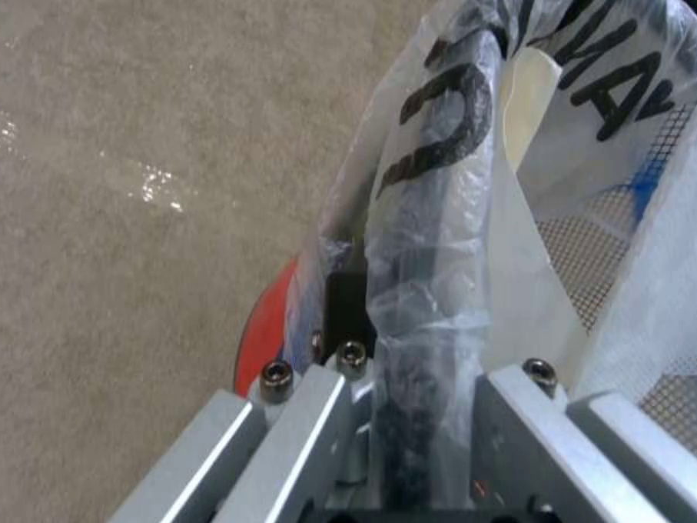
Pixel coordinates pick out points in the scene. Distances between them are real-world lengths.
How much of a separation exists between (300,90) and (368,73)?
15.1cm

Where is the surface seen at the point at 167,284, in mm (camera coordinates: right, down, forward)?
(-219, 21, 451)

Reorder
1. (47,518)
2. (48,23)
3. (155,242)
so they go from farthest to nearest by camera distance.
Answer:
(48,23)
(155,242)
(47,518)

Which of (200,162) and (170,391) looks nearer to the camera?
(170,391)

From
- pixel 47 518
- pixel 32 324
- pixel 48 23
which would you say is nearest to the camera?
pixel 47 518

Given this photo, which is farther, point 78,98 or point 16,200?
point 78,98

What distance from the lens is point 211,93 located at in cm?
57.9

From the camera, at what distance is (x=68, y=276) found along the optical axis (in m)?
0.416

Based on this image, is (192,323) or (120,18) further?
(120,18)

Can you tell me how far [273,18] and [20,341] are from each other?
21.37 inches

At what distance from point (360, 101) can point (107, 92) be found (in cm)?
39.6

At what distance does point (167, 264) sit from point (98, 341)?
0.097 metres

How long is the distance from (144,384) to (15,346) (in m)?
0.125

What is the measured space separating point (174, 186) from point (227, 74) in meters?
0.187

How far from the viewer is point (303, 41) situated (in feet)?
2.283

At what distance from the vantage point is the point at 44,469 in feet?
1.149

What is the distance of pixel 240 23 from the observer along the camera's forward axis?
2.158 feet

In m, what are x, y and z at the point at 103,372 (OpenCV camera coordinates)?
(-0.261, 0.089, 0.395)

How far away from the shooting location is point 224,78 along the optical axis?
23.60 inches

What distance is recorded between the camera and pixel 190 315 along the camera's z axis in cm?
44.7

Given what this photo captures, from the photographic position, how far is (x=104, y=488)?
361 millimetres

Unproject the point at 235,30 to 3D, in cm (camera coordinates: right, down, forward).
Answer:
(-19.6, -29.9, 64.7)

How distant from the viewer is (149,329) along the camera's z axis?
426 mm
